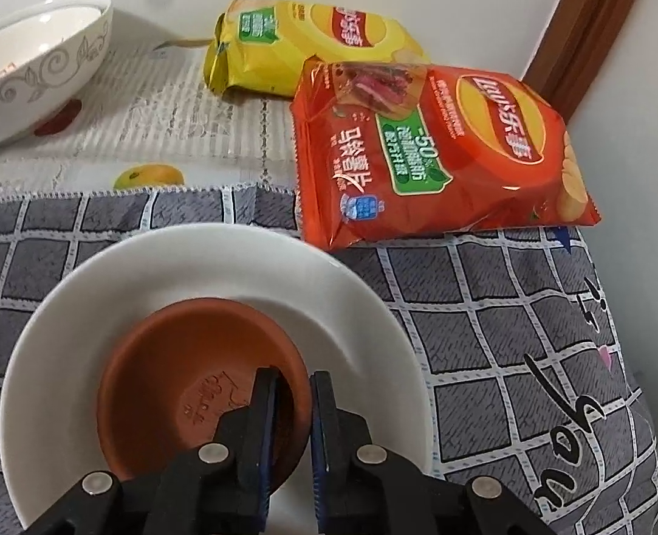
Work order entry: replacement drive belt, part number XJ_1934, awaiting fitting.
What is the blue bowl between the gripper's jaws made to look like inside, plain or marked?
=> The bowl is brown, not blue; it has a mark inside.
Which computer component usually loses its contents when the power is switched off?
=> RAM
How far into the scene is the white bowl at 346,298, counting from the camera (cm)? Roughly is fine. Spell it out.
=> ten centimetres
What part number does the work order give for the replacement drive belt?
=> The part number is XJ_1934.
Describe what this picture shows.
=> A black gripper holds the rim of a small brown bowl inside a large white bowl, on a table with a grey checked cloth, two snack bags and another patterned bowl.
